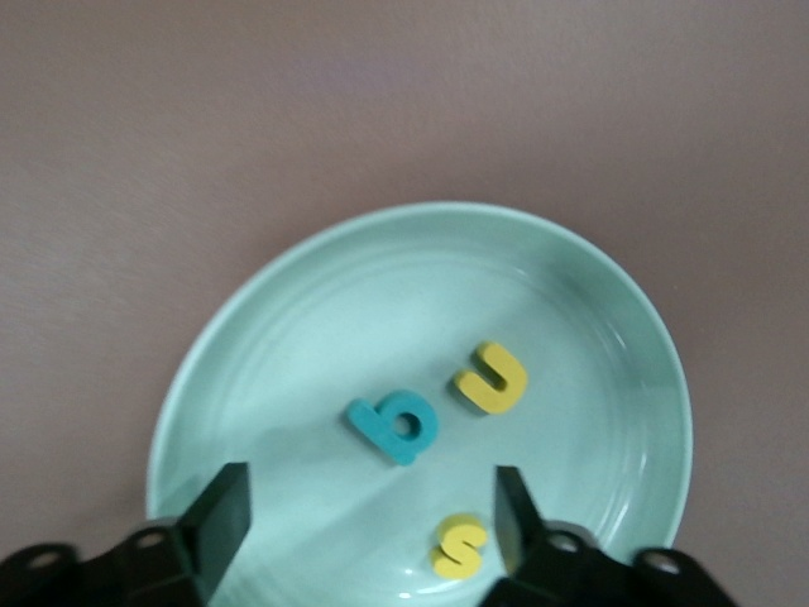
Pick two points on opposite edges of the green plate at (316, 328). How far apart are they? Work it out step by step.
Actual size ≈ 18.8 cm
Opposite edges: (163, 405), (689, 405)
Apparent size = 689 - 163 = 526 px
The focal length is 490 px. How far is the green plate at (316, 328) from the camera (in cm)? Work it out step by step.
Depth = focal length * actual size / apparent size = 490 * 18.8 / 526 = 17.5 cm
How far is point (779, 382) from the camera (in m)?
0.232
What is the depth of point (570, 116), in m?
0.195
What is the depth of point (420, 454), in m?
0.193
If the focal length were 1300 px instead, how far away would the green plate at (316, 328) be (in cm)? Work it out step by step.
Depth = focal length * actual size / apparent size = 1300 * 18.8 / 526 = 46.5 cm
